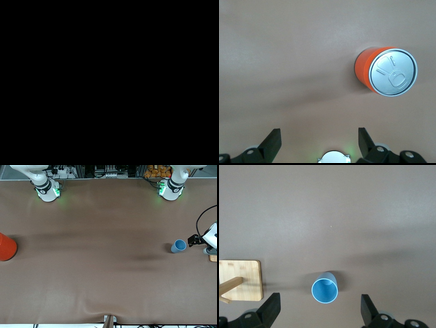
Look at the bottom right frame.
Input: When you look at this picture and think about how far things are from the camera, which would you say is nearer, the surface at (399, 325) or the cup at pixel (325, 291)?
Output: The surface at (399, 325)
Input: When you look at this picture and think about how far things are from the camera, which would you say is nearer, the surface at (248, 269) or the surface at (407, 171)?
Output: The surface at (407, 171)
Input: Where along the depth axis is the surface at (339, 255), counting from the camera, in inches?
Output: About 19.5 inches
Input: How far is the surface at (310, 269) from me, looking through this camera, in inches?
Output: About 20.1 inches
